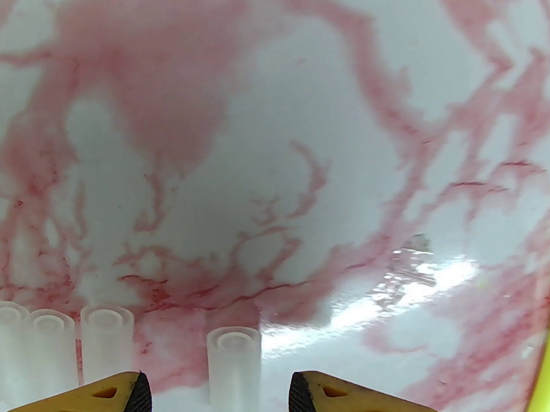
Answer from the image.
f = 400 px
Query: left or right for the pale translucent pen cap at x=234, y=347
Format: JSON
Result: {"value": "right"}
